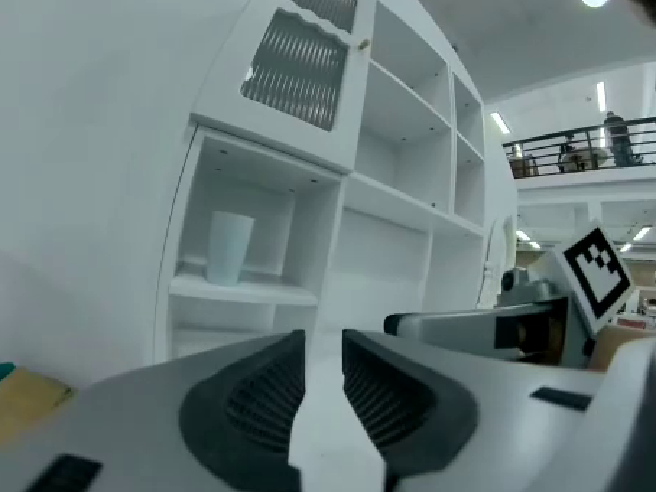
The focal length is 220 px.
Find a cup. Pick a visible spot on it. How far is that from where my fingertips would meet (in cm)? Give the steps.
Where the fingertips would meet: pixel (335, 323), depth ~ 11.0 cm
Cup: pixel (229, 248), depth ~ 33.5 cm
Forward = object depth - fingertip depth = 33.5 - 11.0 = 22.5 cm
Right of the fingertips ~ -15.5 cm
Down from the fingertips ~ -1.2 cm
Straight-line distance = sqrt(forward**2 + right**2 + down**2) = sqrt(22.5**2 + (-15.5)**2 + (-1.2)**2) = 27.3 cm
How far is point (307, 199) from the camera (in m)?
0.529
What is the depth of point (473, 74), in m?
3.615
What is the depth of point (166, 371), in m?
0.060
